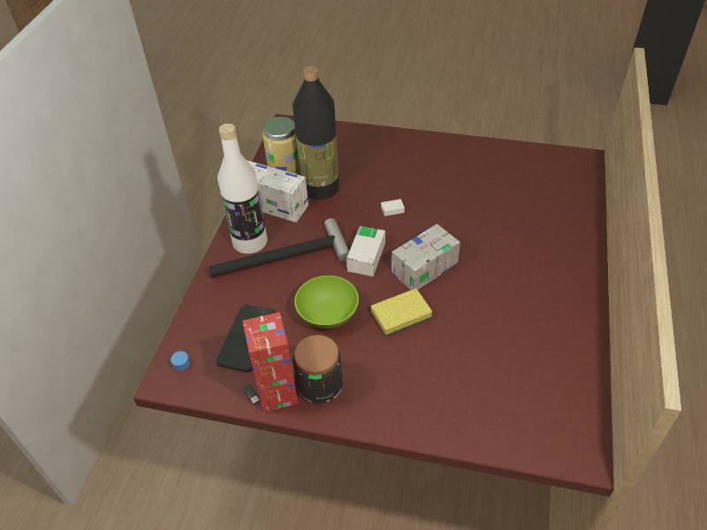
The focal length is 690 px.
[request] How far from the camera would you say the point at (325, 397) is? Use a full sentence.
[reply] In this image, the depth of the point at (325, 397) is roughly 1.21 m.
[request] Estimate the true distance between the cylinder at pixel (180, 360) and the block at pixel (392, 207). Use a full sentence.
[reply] In the real scene, the cylinder at pixel (180, 360) and the block at pixel (392, 207) are separated by 0.58 m, point to point.
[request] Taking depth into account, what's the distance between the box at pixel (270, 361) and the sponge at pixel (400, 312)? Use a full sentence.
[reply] The real-world distance between the box at pixel (270, 361) and the sponge at pixel (400, 312) is approximately 0.32 m.
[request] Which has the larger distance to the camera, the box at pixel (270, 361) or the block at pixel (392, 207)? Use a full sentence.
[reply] Seen from the camera, of the box at pixel (270, 361) and the block at pixel (392, 207) the further one is the block.
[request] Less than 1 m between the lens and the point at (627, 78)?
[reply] no
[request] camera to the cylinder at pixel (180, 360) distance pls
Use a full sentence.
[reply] The camera sees the cylinder at pixel (180, 360) at a depth of 1.28 m.
